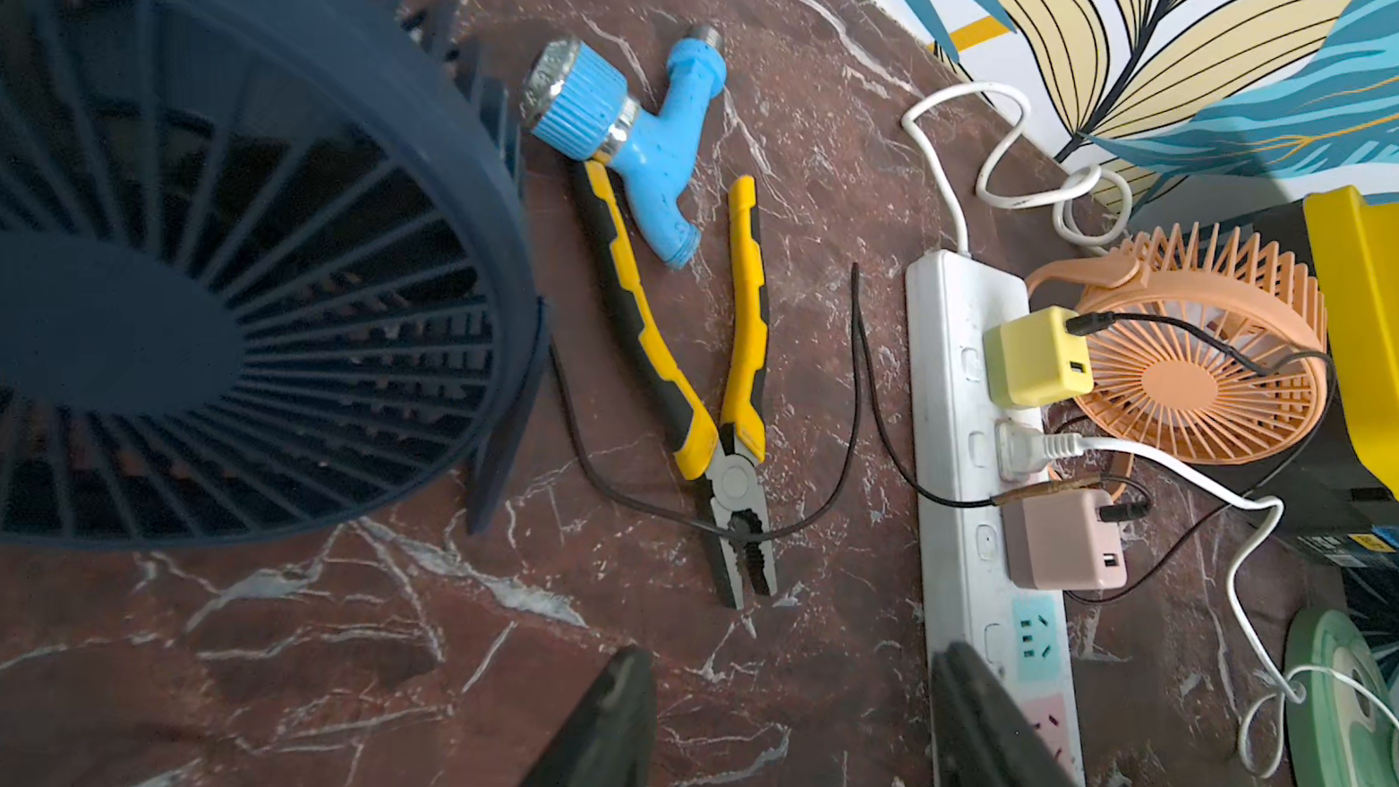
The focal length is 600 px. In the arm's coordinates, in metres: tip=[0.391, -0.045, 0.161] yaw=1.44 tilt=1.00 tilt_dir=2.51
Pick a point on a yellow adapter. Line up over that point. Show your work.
Yellow adapter: at (1036, 356)
Going straight down, the gripper lands at: (533, 615)
Offset right in the image ≈ 0.208 m
Offset up in the image ≈ 0.108 m
Image right, in the arm's axes = (cos(yaw), sin(yaw)) = (cos(1.44), sin(1.44)) = (0.130, 0.991)
Image up, in the arm's axes = (-sin(yaw), cos(yaw)) = (-0.991, 0.130)
Move = offset right × image right + offset up × image up = 0.208 × (0.130, 0.991) + 0.108 × (-0.991, 0.130) = (-0.080, 0.220) m
Target = tip + move = (0.391, -0.045) + (-0.080, 0.220) = (0.311, 0.175) m
Length of the move = √((-0.080)² + 0.220²) = 0.234 m
Lined up already (within 0.02 m)? 0.234 ≥ 0.02, so no
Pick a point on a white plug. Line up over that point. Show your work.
White plug: at (1020, 447)
Going straight down, the gripper lands at: (533, 615)
Offset right in the image ≈ 0.216 m
Offset up in the image ≈ 0.069 m
Image right, in the arm's axes = (cos(yaw), sin(yaw)) = (cos(1.44), sin(1.44)) = (0.130, 0.991)
Image up, in the arm's axes = (-sin(yaw), cos(yaw)) = (-0.991, 0.130)
Move = offset right × image right + offset up × image up = 0.216 × (0.130, 0.991) + 0.069 × (-0.991, 0.130) = (-0.040, 0.223) m
Target = tip + move = (0.391, -0.045) + (-0.040, 0.223) = (0.351, 0.178) m
Length of the move = √((-0.040)² + 0.223²) = 0.227 m
Lined up already (within 0.02 m)? 0.227 ≥ 0.02, so no
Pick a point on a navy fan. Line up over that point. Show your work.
Navy fan: at (167, 258)
Going straight down, the gripper lands at: (533, 615)
Offset right in the image ≈ -0.092 m
Offset up in the image ≈ 0.057 m
Image right, in the arm's axes = (cos(yaw), sin(yaw)) = (cos(1.44), sin(1.44)) = (0.130, 0.991)
Image up, in the arm's axes = (-sin(yaw), cos(yaw)) = (-0.991, 0.130)
Move = offset right × image right + offset up × image up = -0.092 × (0.130, 0.991) + 0.057 × (-0.991, 0.130) = (-0.068, -0.084) m
Target = tip + move = (0.391, -0.045) + (-0.068, -0.084) = (0.323, -0.129) m
Length of the move = √((-0.068)² + (-0.084)²) = 0.108 m
Lined up already (within 0.02 m)? 0.108 ≥ 0.02, so no
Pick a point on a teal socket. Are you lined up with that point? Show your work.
Teal socket: at (1036, 628)
Going straight down, the gripper lands at: (533, 615)
Offset right in the image ≈ 0.237 m
Offset up in the image ≈ -0.012 m
Image right, in the arm's axes = (cos(yaw), sin(yaw)) = (cos(1.44), sin(1.44)) = (0.130, 0.991)
Image up, in the arm's axes = (-sin(yaw), cos(yaw)) = (-0.991, 0.130)
Move = offset right × image right + offset up × image up = 0.237 × (0.130, 0.991) + (-0.012) × (-0.991, 0.130) = (0.043, 0.233) m
Target = tip + move = (0.391, -0.045) + (0.043, 0.233) = (0.434, 0.188) m
Length of the move = √(0.043² + 0.233²) = 0.237 m
Lined up (within 0.02 m)? 0.237 ≥ 0.02, so no
